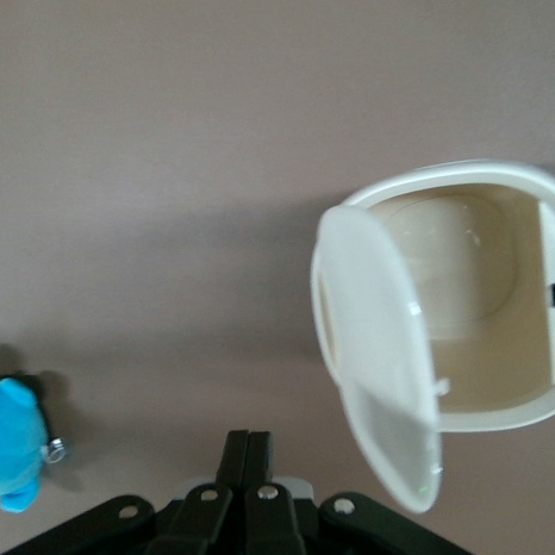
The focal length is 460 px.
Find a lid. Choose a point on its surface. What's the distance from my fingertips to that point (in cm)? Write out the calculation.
Where the fingertips would meet: at (254, 444), depth ≈ 15.5 cm
Lid: at (368, 316), depth ≈ 19.9 cm
Ahead = object depth - fingertip depth = 19.9 - 15.5 = 4.4 cm
Right of the fingertips ≈ 4.7 cm
Down from the fingertips ≈ -4.1 cm
Distance = sqrt(ahead^2 + right^2 + down^2) = sqrt(4.4^2 + 4.7^2 + (-4.1)^2) = 7.6 cm
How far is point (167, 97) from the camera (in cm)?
38.8
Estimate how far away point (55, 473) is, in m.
0.542
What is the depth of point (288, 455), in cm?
43.1
